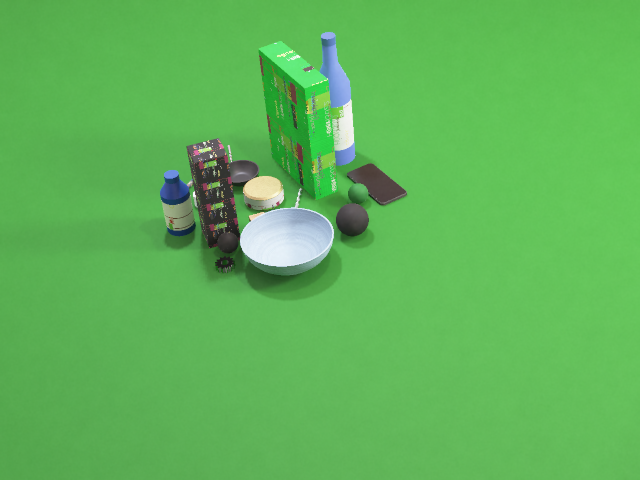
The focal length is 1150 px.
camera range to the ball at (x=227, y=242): 2.29 m
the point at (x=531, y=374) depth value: 1.99 m
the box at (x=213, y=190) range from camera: 2.25 m
